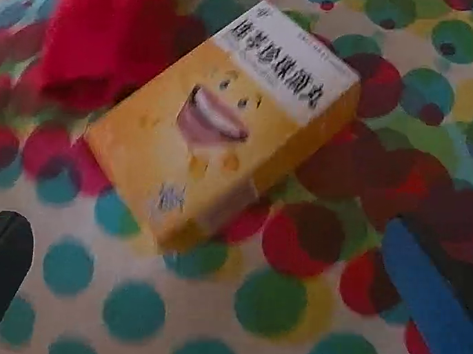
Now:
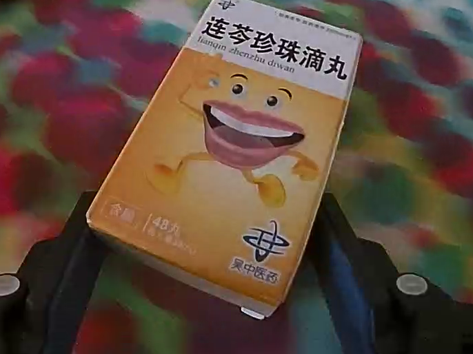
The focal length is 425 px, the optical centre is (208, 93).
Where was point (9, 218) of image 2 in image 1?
[316, 273]
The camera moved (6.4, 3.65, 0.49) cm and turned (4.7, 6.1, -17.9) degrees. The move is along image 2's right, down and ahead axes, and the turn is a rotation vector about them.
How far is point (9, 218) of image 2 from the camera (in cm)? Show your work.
Same point in image 1: (316, 273)
Lens distortion: too large to triangulate
Estimated depth ≈ 12.1 cm
